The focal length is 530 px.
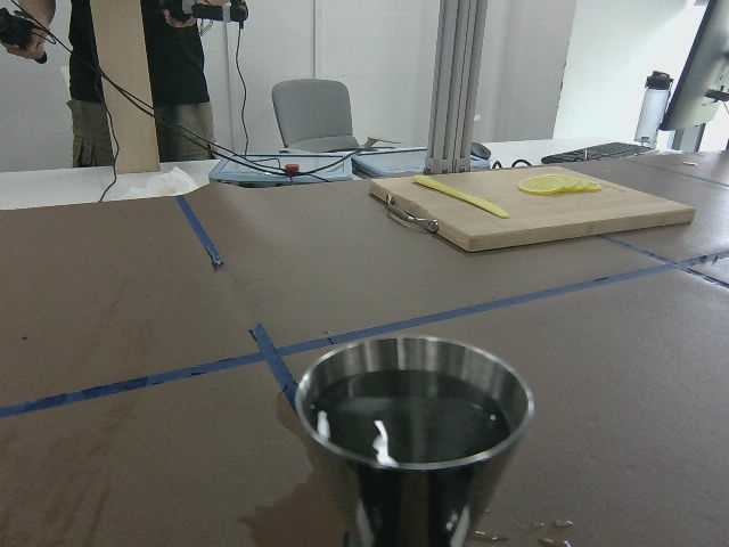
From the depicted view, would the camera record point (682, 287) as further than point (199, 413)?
Yes

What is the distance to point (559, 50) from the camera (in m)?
2.447

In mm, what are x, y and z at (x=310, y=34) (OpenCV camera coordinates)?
(-260, -1149, 2517)

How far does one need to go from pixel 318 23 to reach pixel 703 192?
2.158 m

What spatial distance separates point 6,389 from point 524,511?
288mm

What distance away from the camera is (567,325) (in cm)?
39.5

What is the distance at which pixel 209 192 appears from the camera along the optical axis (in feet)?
2.217

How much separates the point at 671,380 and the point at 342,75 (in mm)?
2590

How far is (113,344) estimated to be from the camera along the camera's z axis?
35.0 centimetres

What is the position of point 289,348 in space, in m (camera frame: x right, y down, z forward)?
(-0.050, 0.048, 0.354)

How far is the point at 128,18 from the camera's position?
108.3 centimetres

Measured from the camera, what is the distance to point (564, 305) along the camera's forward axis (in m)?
0.424

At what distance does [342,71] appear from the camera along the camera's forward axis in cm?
265.8

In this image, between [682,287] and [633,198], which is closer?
[682,287]

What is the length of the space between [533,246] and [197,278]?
1.085 ft

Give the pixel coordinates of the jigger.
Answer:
(416, 423)

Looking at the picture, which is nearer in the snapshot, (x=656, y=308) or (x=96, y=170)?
(x=656, y=308)

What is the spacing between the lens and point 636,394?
319 mm
